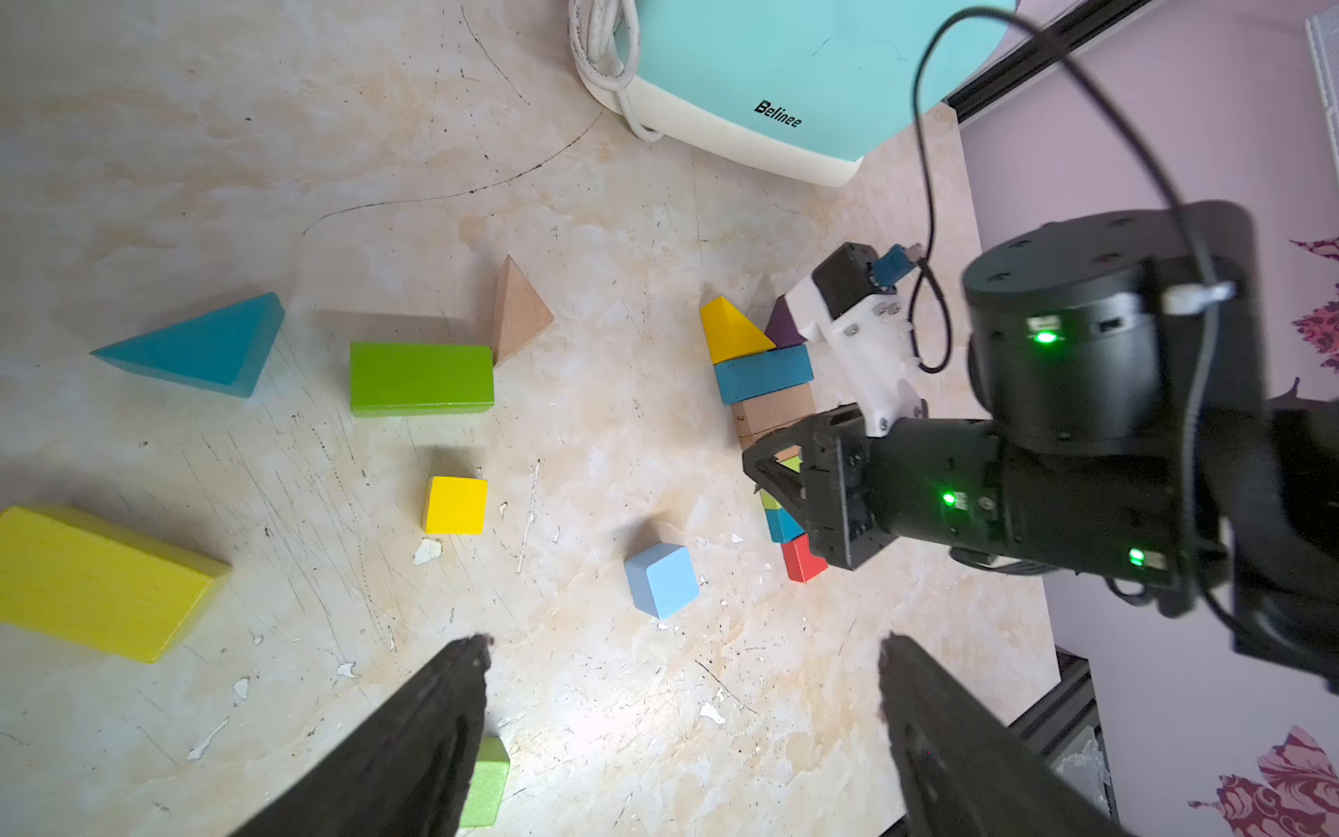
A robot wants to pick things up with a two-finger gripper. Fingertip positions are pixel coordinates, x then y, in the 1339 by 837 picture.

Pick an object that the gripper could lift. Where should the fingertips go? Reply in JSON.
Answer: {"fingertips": [[421, 334], [425, 440]]}

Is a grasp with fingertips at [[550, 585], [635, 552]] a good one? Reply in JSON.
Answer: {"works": false, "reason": "finger_hits_object"}

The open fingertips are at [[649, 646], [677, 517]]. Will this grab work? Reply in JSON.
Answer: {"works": true}

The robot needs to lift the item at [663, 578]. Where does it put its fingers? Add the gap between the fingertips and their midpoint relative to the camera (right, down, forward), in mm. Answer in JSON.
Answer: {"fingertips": [[607, 597], [697, 566]], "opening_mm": 65, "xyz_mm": [-12, 105, 291]}

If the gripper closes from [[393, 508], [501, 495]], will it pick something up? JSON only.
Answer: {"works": true}

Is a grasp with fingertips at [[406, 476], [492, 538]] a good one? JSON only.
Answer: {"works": true}

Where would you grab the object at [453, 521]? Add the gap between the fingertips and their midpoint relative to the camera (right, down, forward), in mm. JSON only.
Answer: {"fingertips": [[398, 504], [499, 506]], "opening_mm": 47, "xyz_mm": [-114, 50, 238]}

